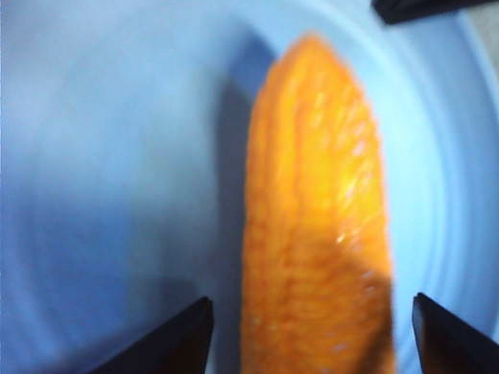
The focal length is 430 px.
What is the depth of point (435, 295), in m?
0.238
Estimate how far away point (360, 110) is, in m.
0.127
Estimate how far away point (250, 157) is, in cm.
13.2
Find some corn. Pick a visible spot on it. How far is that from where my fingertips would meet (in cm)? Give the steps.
Where the fingertips would meet: at (317, 307), depth ≈ 12.3 cm
Corn: at (319, 372), depth ≈ 11.7 cm
Ahead = object depth − fingertip depth = 11.7 − 12.3 = -0.6 cm
Right of the fingertips ≈ 0.0 cm
Down from the fingertips ≈ 1.6 cm
Straight-line distance = √(ahead² + right² + down²) = √((-0.6)² + 0.0² + 1.6²) = 1.7 cm
